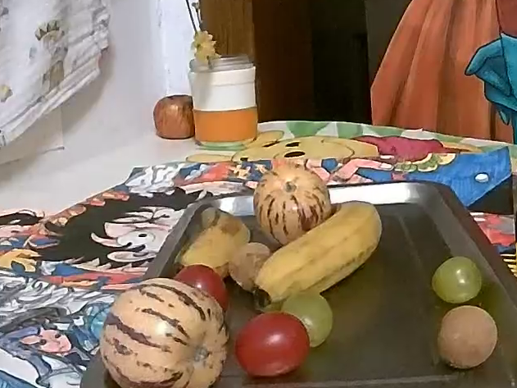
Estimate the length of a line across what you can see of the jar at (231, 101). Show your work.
Actual size ≈ 7.5 cm
Edges: (193, 103), (255, 101)
Apparent size = √((255 − 193)² + (103 − 101)²) = 62 px
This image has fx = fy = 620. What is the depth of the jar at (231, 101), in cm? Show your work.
Depth = focal length × actual size ÷ apparent size = 620 × 7.5 ÷ 62 = 75.0 cm
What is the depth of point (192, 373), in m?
0.24
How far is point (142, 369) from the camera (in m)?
0.23
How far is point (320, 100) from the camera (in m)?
0.98
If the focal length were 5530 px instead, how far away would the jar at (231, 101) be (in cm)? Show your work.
Depth = focal length × actual size ÷ apparent size = 5530 × 7.5 ÷ 62 = 669.0 cm
